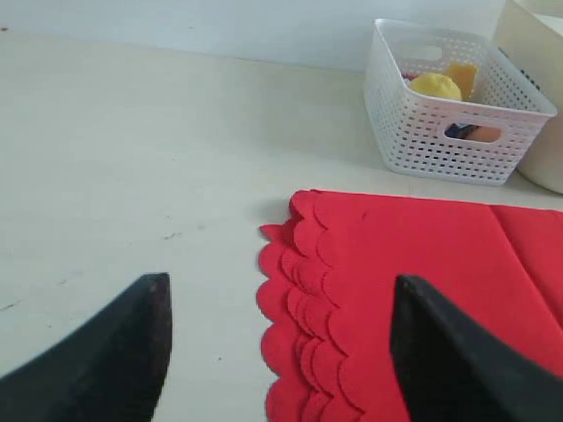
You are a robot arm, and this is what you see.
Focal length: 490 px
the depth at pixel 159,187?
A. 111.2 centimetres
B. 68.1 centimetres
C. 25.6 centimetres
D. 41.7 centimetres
D
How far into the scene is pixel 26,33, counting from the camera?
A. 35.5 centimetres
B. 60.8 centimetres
B
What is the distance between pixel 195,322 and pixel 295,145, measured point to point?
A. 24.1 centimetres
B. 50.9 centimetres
A
